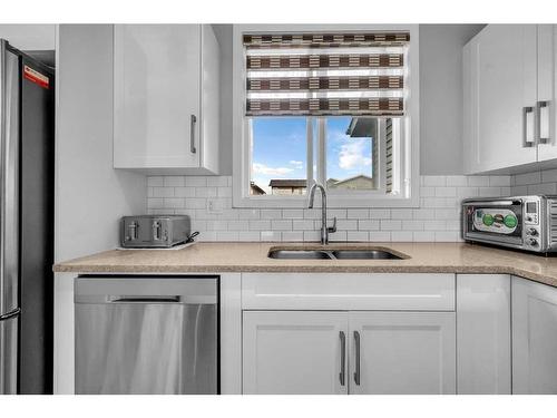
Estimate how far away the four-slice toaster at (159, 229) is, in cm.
192.9
